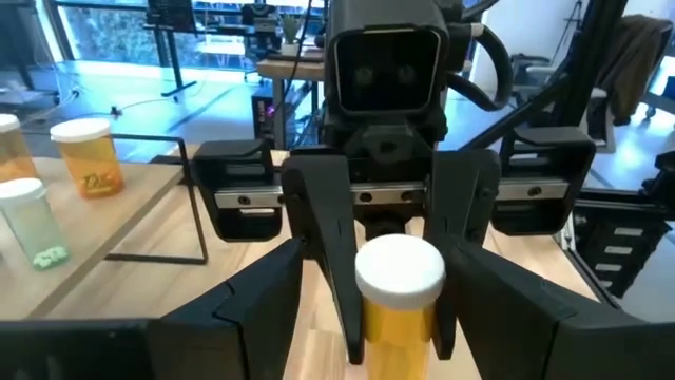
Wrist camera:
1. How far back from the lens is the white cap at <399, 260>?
96 mm
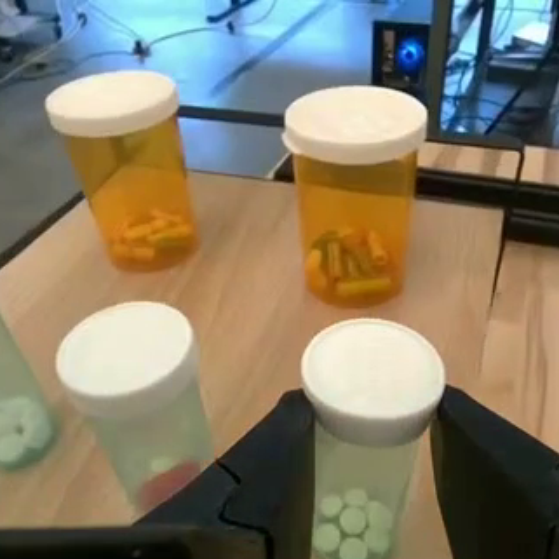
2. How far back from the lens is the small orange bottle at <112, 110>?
191 mm
